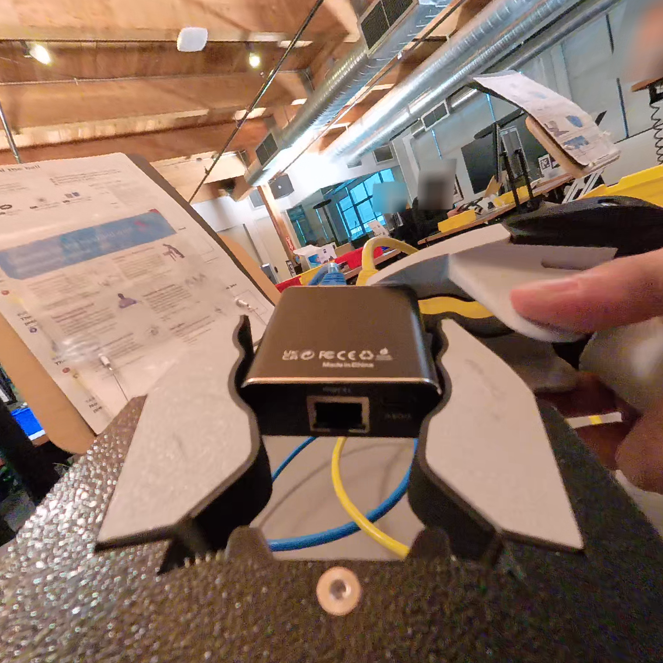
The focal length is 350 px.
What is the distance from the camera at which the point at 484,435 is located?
7.5 cm

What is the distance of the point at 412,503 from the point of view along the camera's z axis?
7.5 centimetres

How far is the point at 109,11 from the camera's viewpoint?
9.376 feet

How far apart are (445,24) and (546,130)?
564.2 centimetres

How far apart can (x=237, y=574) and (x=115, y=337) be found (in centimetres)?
46.5

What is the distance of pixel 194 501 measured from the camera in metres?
0.06

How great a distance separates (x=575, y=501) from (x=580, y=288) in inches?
2.62

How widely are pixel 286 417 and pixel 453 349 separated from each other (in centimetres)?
5.3

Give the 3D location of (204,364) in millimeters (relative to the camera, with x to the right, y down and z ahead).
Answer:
(-35, 10, 99)

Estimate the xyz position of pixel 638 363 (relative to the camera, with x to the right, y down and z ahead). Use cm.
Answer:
(10.8, 1.2, 12.0)

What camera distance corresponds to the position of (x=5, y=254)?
17.61 inches

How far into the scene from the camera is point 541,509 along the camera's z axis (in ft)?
0.20

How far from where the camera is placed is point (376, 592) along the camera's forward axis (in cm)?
4.7

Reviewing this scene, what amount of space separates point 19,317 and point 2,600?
0.48 m

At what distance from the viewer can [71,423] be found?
375 millimetres

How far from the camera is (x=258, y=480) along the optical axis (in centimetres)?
7.1

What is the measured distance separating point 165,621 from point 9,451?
0.86m

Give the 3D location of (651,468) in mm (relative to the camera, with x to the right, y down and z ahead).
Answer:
(99, 43, 103)
